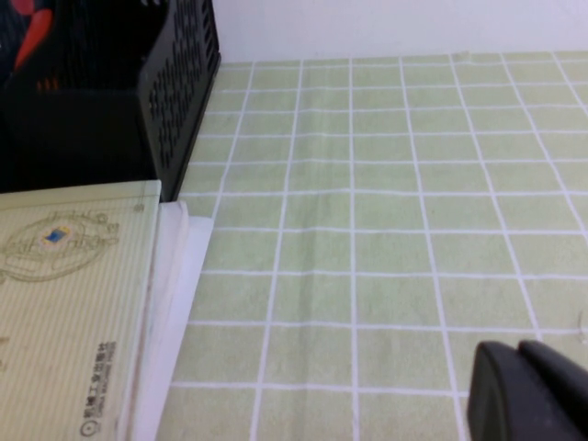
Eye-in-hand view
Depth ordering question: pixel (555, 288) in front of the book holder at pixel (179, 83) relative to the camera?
Yes
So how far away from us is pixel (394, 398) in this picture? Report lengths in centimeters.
28 cm
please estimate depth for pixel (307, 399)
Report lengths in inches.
11 in
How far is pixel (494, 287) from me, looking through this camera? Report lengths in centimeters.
33 cm
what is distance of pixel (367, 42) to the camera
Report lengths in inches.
22 in
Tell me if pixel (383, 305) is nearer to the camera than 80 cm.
Yes
